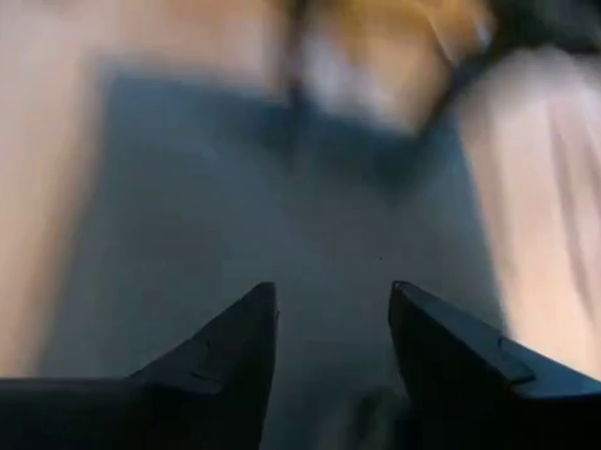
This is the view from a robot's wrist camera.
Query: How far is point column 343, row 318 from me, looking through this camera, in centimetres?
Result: Around 17.7cm.
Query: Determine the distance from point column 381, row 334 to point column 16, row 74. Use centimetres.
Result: 19.8cm or so.
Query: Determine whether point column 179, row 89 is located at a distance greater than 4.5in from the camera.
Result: yes
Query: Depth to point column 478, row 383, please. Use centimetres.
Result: Depth: 6.2cm.
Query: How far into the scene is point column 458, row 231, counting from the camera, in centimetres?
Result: Its depth is about 22.0cm.
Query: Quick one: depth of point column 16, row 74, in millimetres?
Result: That's 173mm.
